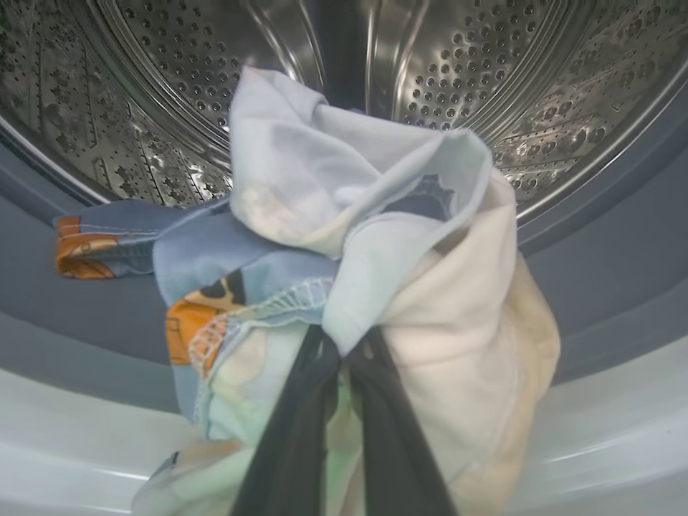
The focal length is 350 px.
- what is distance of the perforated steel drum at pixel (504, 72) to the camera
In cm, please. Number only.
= 37.2
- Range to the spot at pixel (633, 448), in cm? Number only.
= 14.3
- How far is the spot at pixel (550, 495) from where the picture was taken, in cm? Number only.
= 15.6
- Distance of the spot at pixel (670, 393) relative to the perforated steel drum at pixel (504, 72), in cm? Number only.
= 35.9
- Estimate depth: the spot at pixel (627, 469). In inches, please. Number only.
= 5.7
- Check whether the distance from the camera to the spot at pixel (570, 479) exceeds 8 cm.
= yes
